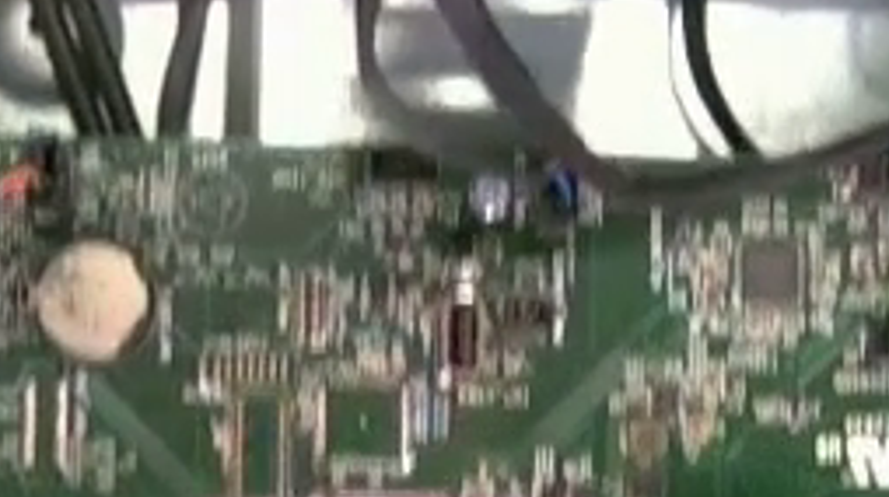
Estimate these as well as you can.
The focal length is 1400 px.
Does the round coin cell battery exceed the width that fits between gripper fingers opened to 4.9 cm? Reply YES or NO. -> NO
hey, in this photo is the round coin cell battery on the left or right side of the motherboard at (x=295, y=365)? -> left
